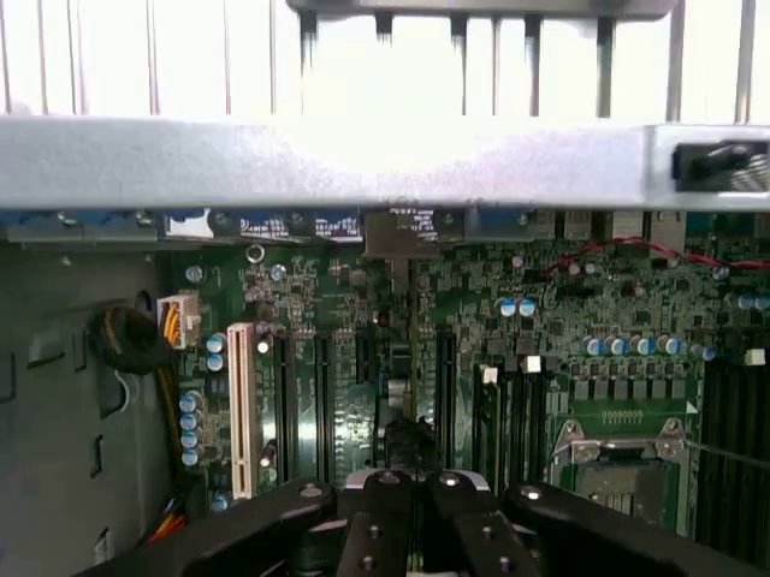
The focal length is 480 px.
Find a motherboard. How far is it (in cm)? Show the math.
Location: (551, 349)
Edge pixels: (180, 369), (704, 374)
Size in pixels = √((704 - 180)² + (374 - 369)²) = 524 px
Physical size ≈ 27.3 cm
Depth = focal length × physical size / size in pixels = 480 × 27.3 / 524 = 25.0 cm
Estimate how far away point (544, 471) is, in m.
0.248
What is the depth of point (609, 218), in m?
0.217
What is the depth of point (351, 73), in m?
0.248
